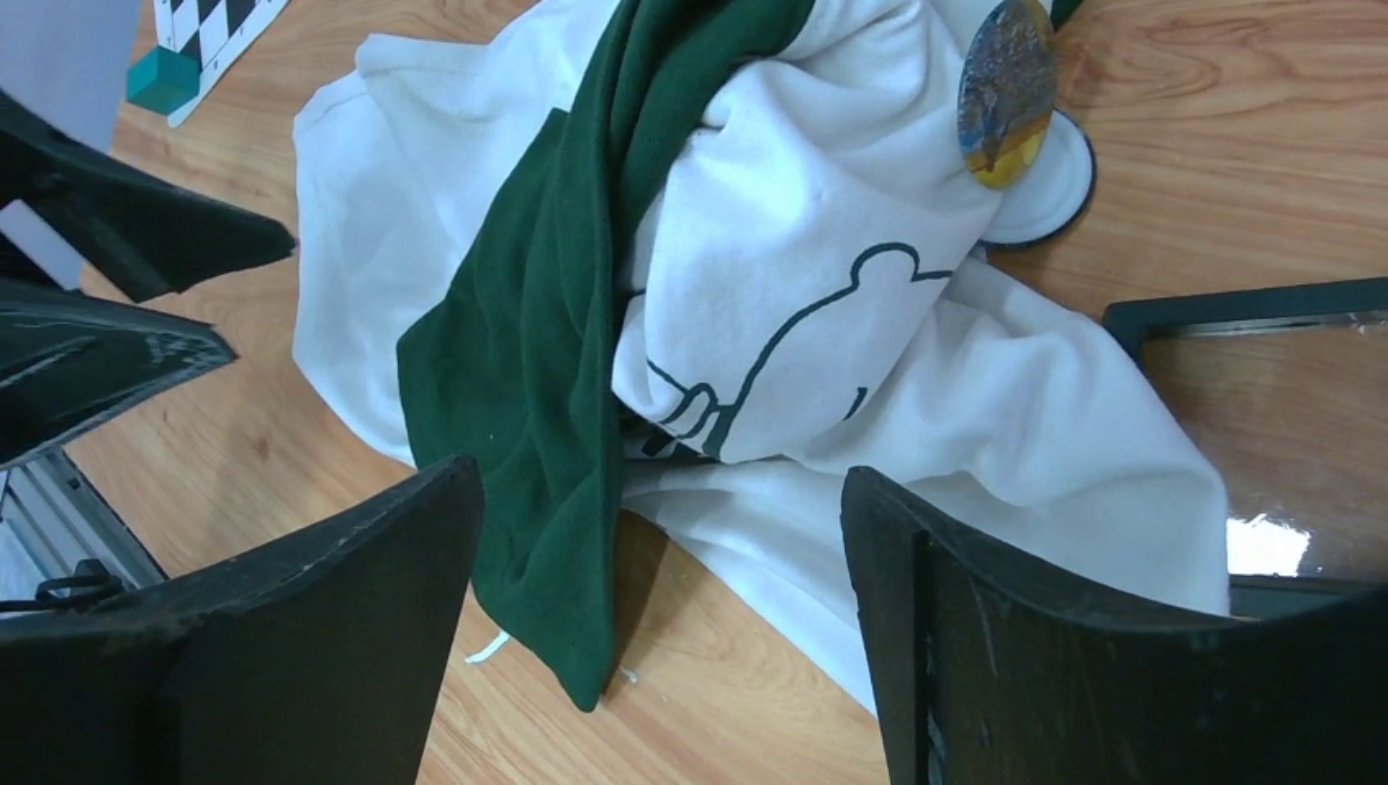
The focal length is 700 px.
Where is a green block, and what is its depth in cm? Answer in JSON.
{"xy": [161, 80], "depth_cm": 46.7}
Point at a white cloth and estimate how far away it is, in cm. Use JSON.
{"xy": [1009, 417], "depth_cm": 15.6}
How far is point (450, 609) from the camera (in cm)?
13.0
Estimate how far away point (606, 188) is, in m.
0.171
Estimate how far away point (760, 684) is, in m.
0.221
